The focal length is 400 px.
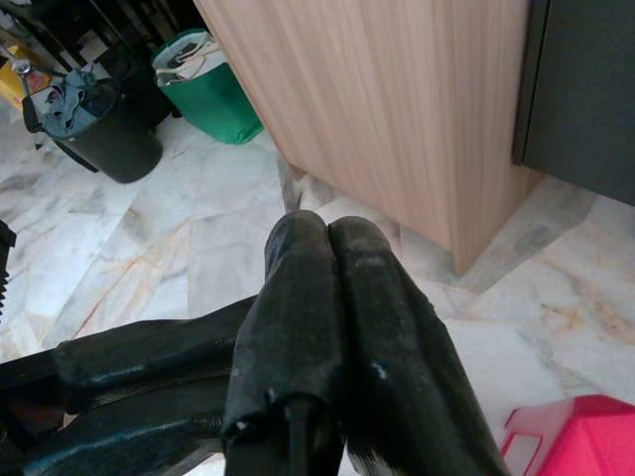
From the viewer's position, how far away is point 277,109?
0.88 meters

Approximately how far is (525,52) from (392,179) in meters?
0.30

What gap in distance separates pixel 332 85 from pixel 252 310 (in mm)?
636

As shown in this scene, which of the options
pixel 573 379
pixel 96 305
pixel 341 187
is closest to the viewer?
pixel 573 379

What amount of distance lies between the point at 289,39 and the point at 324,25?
4.42 inches

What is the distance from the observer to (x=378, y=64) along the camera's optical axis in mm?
519

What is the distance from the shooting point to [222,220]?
114.9 centimetres

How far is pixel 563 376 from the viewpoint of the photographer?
0.68m

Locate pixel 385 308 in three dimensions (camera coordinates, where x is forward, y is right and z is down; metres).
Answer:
(0.060, 0.011, 0.012)

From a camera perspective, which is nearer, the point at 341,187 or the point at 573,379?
the point at 573,379

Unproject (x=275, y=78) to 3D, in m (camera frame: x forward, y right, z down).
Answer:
(0.783, -0.074, -0.302)

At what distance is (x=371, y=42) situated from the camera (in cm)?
49.4

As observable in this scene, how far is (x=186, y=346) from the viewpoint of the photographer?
0.272 ft

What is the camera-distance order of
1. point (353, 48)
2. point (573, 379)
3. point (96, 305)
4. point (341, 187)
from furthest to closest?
point (96, 305) > point (341, 187) > point (573, 379) > point (353, 48)

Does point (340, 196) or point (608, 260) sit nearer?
point (608, 260)

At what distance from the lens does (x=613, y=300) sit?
721mm

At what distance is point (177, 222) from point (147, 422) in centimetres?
119.8

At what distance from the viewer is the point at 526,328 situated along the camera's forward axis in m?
0.74

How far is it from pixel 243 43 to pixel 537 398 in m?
0.84

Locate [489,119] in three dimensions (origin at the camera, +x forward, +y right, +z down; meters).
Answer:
(0.540, 0.245, -0.154)

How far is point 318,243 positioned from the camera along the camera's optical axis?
0.07m

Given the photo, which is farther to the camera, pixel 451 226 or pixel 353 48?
pixel 451 226

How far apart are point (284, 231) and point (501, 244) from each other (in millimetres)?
871
